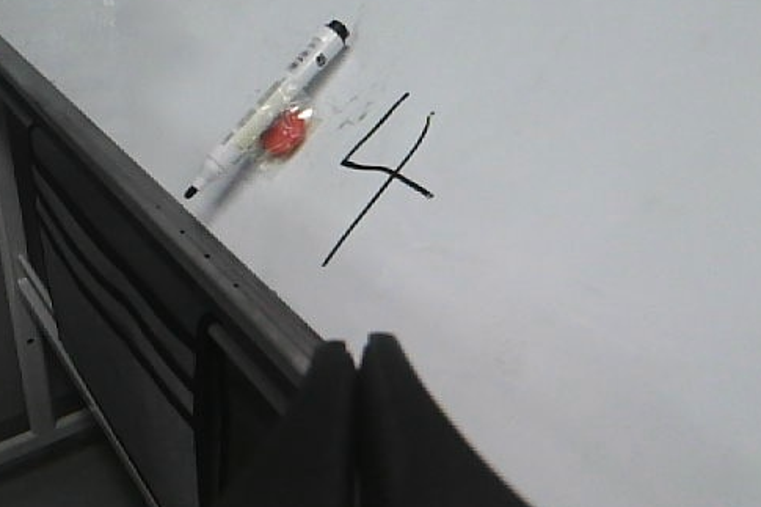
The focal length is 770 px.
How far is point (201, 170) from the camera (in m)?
0.419
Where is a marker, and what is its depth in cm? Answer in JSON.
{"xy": [328, 41], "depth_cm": 42.8}
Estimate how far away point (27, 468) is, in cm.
129.9
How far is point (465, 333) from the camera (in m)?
0.320
